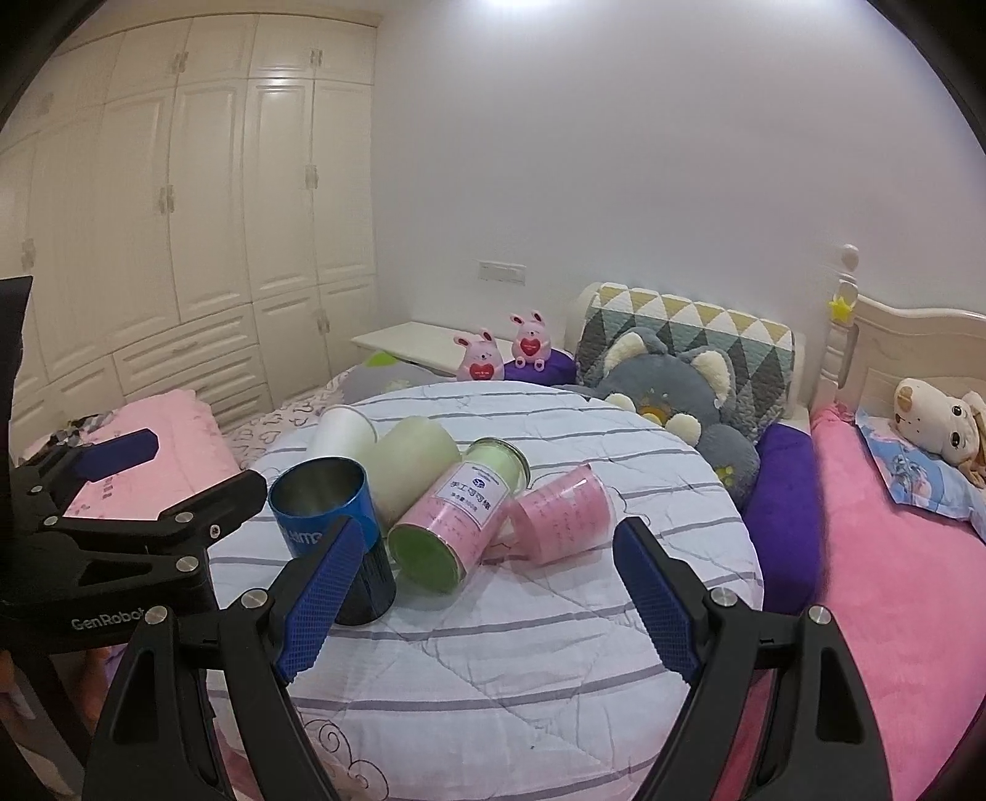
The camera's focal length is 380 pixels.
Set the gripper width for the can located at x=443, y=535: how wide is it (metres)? 0.061 m
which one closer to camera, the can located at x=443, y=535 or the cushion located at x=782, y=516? the can
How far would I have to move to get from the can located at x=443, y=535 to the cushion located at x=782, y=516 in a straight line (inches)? 23.9 in
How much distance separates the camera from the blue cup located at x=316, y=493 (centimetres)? 24.4 cm
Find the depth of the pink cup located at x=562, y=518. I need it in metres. 0.274 m
